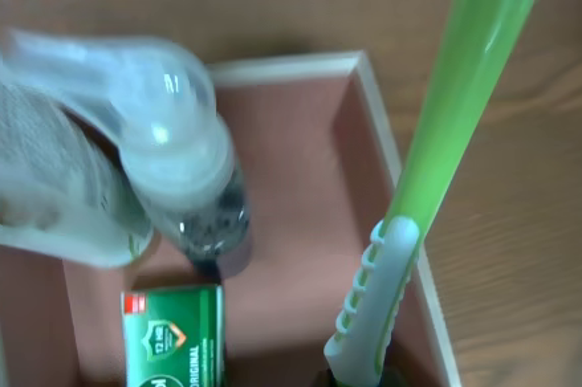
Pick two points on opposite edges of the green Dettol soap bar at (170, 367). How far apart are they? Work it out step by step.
True span ≈ 5.0 cm
Opposite edges: (127, 370), (223, 365)
Span in the image = √((223 − 127)² + (370 − 365)²) = 96 px
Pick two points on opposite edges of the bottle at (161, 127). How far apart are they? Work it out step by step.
True span ≈ 9.4 cm
Opposite edges: (80, 39), (248, 221)
Span in the image = √((248 − 80)² + (221 − 39)²) = 248 px
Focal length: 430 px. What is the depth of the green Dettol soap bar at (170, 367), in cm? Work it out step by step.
Distance = focal length × true span / span in the image = 430 × 5.0 / 96 = 22.4 cm
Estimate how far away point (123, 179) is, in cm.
19.5
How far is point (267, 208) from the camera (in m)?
0.293
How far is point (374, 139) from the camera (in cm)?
23.1
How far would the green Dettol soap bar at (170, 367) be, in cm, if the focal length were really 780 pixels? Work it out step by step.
Distance = focal length × true span / span in the image = 780 × 5.0 / 96 = 40.6 cm
